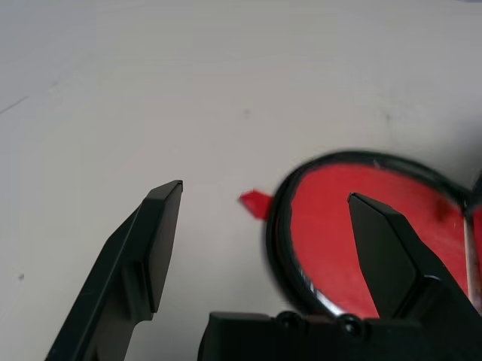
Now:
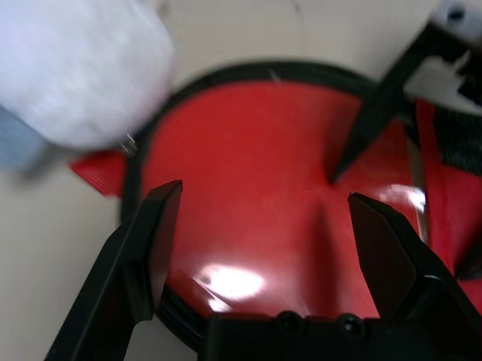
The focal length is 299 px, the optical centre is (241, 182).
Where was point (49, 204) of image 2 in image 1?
[240, 215]
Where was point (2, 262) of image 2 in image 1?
[214, 242]
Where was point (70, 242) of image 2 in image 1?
[252, 240]
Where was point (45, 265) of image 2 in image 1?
[237, 250]
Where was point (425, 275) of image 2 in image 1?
on the gripper
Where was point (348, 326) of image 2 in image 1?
on the gripper
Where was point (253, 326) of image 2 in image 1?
on the gripper
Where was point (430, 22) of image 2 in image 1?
out of view
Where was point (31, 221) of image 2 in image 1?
[230, 222]
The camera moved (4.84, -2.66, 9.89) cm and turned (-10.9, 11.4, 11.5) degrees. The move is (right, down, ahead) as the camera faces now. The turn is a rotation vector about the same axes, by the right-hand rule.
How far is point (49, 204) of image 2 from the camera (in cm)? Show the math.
In image 1: (240, 215)
Lens distortion: small
Without the rotation = (240, 215) rotated by (10.9, -11.4, -11.5) degrees = (181, 164)
Disparity in x = 181 - 49 = 132 px
Pixels from centre = 181 - 241 = -60 px
Depth = (focal length × move right - pixels from centre × move ahead) / disparity = (299 × 4.84 - (-60) × 9.89) / 132 = (1447.16 - (-593.4)) / 132 = 2040.56 / 132 = 15.5 cm
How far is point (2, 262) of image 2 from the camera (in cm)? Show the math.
In image 1: (214, 242)
Lens distortion: small
Without the rotation = (214, 242) rotated by (10.9, -11.4, -11.5) degrees = (161, 196)
Disparity in x = 161 - 2 = 159 px
Pixels from centre = 161 - 241 = -80 px
Depth = (focal length × move right - pixels from centre × move ahead) / disparity = (299 × 4.84 - (-80) × 9.89) / 159 = (1447.16 - (-791.2)) / 159 = 2238.36 / 159 = 14.1 cm
